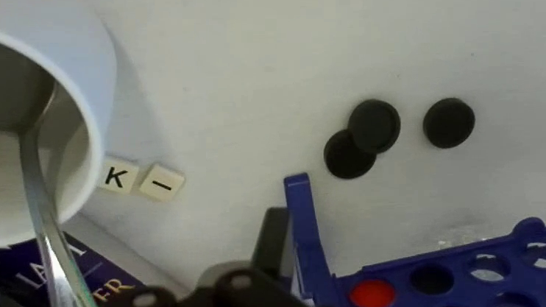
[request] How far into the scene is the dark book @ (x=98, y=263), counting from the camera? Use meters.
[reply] Approximately 0.303 meters.
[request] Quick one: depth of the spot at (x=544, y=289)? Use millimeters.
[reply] Approximately 280 millimeters.
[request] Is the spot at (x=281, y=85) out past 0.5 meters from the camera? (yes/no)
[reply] No.
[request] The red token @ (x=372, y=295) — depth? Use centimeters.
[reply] Approximately 29.4 centimeters.
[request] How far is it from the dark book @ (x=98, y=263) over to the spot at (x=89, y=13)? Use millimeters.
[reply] Approximately 133 millimeters.
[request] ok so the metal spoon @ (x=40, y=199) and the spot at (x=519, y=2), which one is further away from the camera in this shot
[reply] The spot at (x=519, y=2).
